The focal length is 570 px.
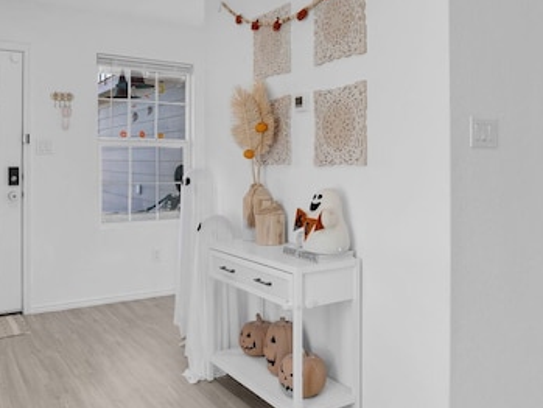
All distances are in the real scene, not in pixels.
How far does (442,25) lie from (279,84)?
113 centimetres

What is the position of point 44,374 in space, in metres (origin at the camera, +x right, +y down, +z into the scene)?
(-1.22, 0.91, 3.20)

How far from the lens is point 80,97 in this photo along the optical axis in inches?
177

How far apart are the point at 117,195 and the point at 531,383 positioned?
11.3 ft

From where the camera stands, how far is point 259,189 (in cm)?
306

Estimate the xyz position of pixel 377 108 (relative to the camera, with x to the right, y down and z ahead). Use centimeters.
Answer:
(44, -40, 235)

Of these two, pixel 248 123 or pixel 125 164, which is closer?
pixel 248 123

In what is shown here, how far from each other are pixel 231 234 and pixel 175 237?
74.9 inches

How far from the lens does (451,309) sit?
2.10 meters

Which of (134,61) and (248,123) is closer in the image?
(248,123)

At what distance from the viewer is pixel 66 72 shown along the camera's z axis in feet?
14.5

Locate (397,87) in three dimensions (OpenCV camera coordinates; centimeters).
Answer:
(51, -47, 225)

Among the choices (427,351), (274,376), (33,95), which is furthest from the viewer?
(33,95)

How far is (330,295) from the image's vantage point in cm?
242

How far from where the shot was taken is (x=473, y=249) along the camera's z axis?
217 cm

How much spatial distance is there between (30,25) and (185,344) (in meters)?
2.69

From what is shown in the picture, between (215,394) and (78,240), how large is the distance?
7.11ft

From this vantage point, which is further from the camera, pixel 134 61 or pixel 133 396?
pixel 134 61

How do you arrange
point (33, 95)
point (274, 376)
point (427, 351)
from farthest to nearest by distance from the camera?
point (33, 95) → point (274, 376) → point (427, 351)

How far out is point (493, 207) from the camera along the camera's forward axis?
2.23m

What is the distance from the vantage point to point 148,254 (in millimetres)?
4863

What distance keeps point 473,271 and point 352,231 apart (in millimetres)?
560

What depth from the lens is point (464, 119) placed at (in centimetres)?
209
